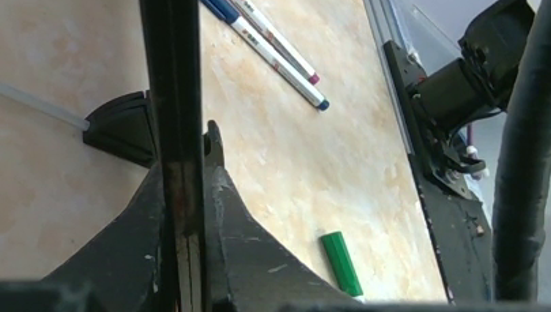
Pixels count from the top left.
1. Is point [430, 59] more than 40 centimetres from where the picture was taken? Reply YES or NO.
YES
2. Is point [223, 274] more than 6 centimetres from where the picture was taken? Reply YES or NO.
YES
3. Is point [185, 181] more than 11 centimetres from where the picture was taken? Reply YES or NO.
NO
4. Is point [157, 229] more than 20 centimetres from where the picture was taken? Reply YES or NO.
NO
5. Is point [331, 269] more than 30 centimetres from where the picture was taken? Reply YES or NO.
YES
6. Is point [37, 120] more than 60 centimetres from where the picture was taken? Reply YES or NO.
NO
